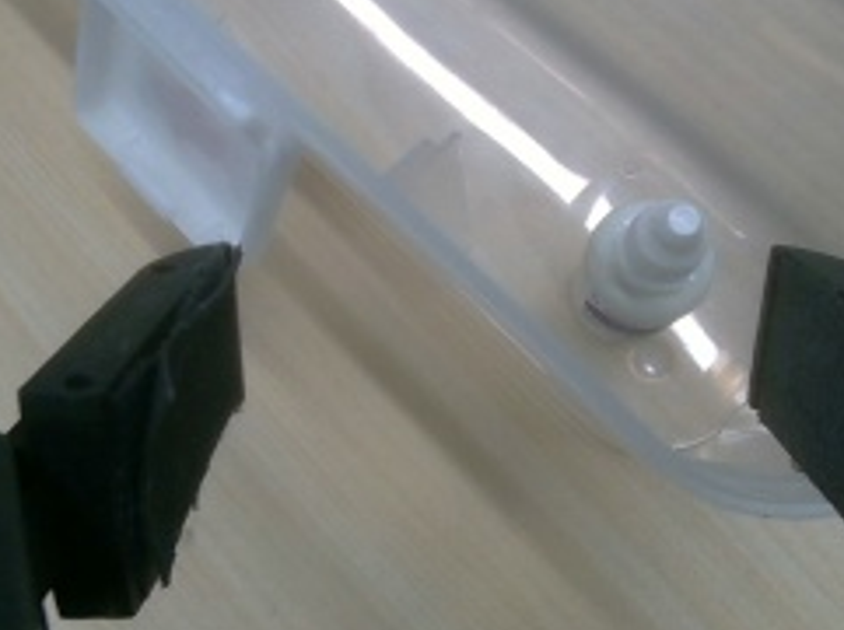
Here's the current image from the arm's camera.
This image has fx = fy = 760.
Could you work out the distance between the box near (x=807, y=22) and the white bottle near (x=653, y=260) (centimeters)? Straight line: 13.9cm.
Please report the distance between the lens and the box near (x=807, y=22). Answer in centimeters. It's roughly 25.1cm from the lens.
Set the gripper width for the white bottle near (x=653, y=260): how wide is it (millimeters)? Around 31mm, I'd say.
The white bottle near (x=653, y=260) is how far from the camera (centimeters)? Looks like 16.3cm.
